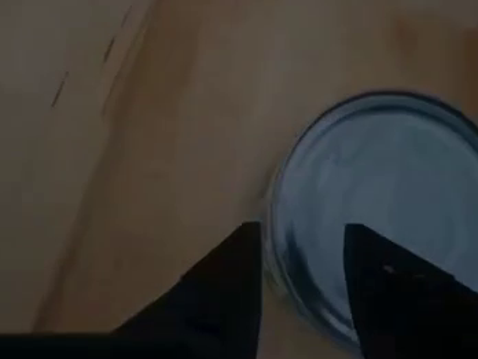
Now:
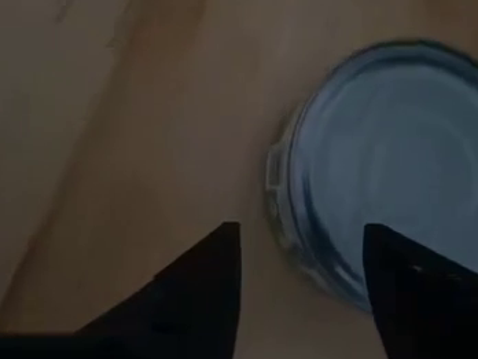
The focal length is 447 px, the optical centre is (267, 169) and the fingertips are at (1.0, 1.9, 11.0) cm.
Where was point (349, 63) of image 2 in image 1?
[326, 117]
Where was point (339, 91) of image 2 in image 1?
[319, 143]
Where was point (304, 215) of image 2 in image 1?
[290, 265]
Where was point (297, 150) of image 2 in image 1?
[280, 203]
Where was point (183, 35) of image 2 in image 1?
[168, 104]
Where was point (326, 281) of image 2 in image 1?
[314, 326]
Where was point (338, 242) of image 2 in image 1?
[323, 286]
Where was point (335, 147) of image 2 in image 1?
[319, 193]
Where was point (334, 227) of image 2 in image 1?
[319, 272]
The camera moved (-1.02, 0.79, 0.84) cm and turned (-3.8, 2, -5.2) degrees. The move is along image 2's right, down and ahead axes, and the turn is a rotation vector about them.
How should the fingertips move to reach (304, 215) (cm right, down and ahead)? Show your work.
Match in image 1: (290, 265)
Lens distortion: small
Without the rotation = (290, 265) rotated by (3.8, -2, 5.2) degrees = (267, 235)
Shift in x = 267 - 304 = -37 px
Pixels from centre = 267 - 267 = 0 px
Depth = (focal length * move right - pixels from centre * move ahead) / shift = (447 * (-1.02) - 0 * 0.84) / (-37) = (-455.94 - 0) / (-37) = -455.94 / (-37) = 12.3 cm
Right of the camera = (x - centre x) * depth / focal length = (304 - 267) * 12.3 / 447 = 1.0 cm
Down from the camera = (y - centre y) * depth / focal length = (215 - 169) * 12.3 / 447 = 1.3 cm
Offset = (right, down, depth) - fingertips = (1.0, 1.3, 12.3) - (1.0, 1.9, 11.0) = (0.0, -0.6, 1.3) cm
Between the fingers? maybe
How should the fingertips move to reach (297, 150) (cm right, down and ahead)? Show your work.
Match in image 1: (280, 203)
Lens distortion: small
Without the rotation = (280, 203) rotated by (3.8, -2, 5.2) degrees = (263, 174)
Shift in x = 263 - 297 = -34 px
Pixels from centre = 263 - 267 = -4 px
Depth = (focal length * move right - pixels from centre * move ahead) / shift = (447 * (-1.02) - (-4) * 0.84) / (-34) = (-455.94 - (-3.36)) / (-34) = -452.58 / (-34) = 13.3 cm
Right of the camera = (x - centre x) * depth / focal length = (297 - 267) * 13.3 / 447 = 0.9 cm
Down from the camera = (y - centre y) * depth / focal length = (150 - 169) * 13.3 / 447 = -0.6 cm
Offset = (right, down, depth) - fingertips = (0.9, -0.6, 13.3) - (1.0, 1.9, 11.0) = (-0.1, -2.5, 2.3) cm
Between the fingers? no
